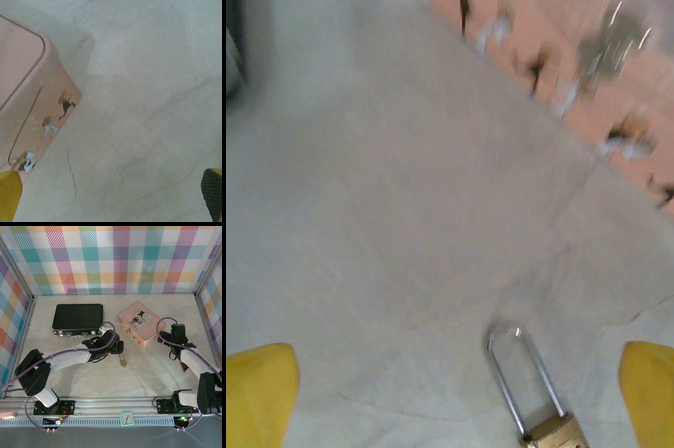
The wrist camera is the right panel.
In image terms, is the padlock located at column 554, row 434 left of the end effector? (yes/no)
no

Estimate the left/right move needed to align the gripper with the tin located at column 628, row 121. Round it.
Looks like 9 centimetres to the right.

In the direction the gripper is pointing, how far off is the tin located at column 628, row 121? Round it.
Looks like 13 centimetres.

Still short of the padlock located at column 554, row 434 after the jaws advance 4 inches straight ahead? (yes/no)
no

